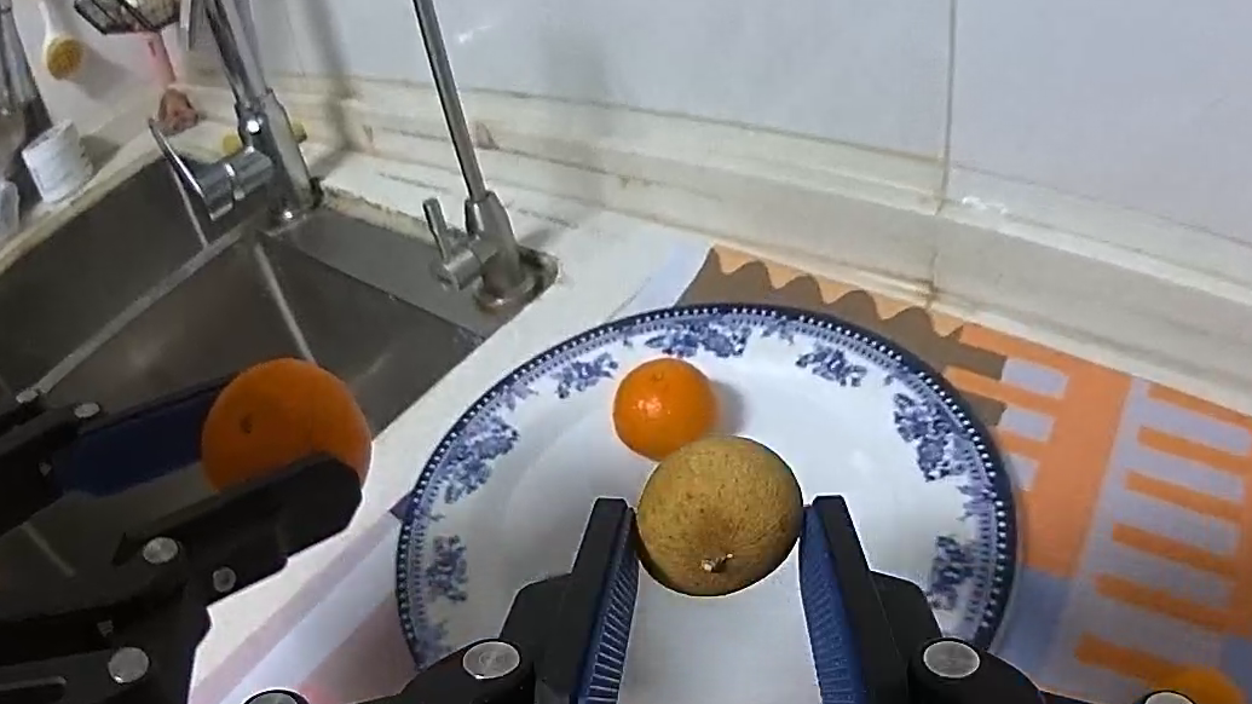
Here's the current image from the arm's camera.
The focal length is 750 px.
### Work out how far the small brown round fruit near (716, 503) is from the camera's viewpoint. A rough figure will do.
11 centimeters

